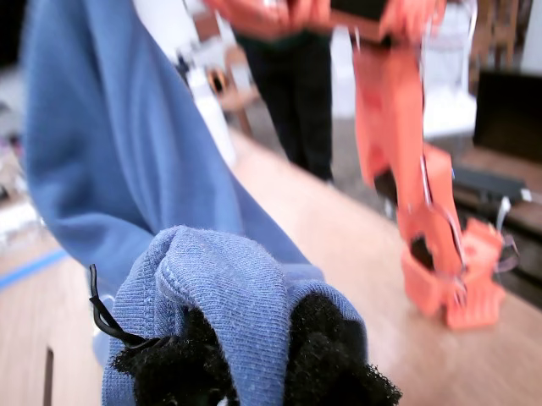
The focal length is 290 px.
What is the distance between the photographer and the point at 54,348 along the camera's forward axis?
1.589 feet

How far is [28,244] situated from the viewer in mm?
749

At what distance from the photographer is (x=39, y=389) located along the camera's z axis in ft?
1.408

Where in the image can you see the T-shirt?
(212, 280)

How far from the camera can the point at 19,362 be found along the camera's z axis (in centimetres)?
47.5

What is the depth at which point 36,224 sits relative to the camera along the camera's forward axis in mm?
800

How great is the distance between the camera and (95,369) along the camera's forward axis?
437mm

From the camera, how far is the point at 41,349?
487 millimetres
